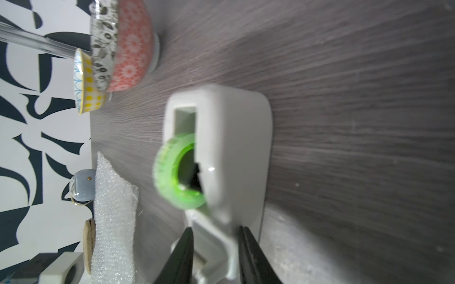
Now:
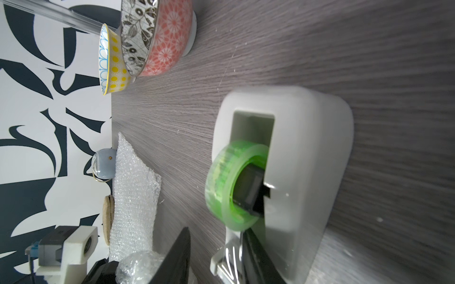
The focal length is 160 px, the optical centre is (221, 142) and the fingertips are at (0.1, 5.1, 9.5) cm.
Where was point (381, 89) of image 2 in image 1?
[285, 83]
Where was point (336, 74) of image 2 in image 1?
[257, 75]
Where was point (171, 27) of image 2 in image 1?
[132, 47]
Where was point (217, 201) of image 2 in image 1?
[162, 185]
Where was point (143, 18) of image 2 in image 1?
[112, 41]
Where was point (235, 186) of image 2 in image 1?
[179, 170]
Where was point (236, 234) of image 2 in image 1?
[192, 217]
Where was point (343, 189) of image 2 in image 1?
[273, 165]
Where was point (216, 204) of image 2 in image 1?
[162, 188]
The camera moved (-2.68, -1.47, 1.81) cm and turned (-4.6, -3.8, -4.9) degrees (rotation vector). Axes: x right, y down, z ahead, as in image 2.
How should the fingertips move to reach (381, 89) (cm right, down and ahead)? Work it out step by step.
Same point in image 1: (285, 83)
Lens distortion: small
With the camera's turn undone = (285, 83) rotated by (4.6, 3.8, 4.9) degrees = (306, 72)
Disparity in x = 306 - 381 = -75 px
Pixels from centre = 306 - 221 = 85 px
Depth = (focal length · move right - pixels from centre · move ahead) / disparity = (160 · (-2.68) - 85 · 1.81) / (-75) = (-428.8 - 153.85) / (-75) = -582.65 / (-75) = 7.8 cm
Right of the camera ≈ 7.8 cm
Down from the camera ≈ -2.4 cm
Offset = (right, down, depth) - fingertips = (7.8, -2.4, 7.8) - (0.1, 5.1, 9.5) = (7.7, -7.5, -1.7) cm
Between the fingers? no
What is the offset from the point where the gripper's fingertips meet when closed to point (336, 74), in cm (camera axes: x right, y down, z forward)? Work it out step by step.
Same point in image 1: (257, 75)
Lens distortion: small
With the camera's turn undone = (257, 75) rotated by (4.6, 3.8, 4.9) degrees = (276, 62)
Disparity in x = 276 - 336 = -60 px
Pixels from centre = 276 - 221 = 55 px
Depth = (focal length · move right - pixels from centre · move ahead) / disparity = (160 · (-2.68) - 55 · 1.81) / (-60) = (-428.8 - 99.55) / (-60) = -528.35 / (-60) = 8.8 cm
Right of the camera ≈ 6.4 cm
Down from the camera ≈ -3.6 cm
Offset = (right, down, depth) - fingertips = (6.4, -3.6, 8.8) - (0.1, 5.1, 9.5) = (6.3, -8.7, -0.7) cm
Between the fingers? no
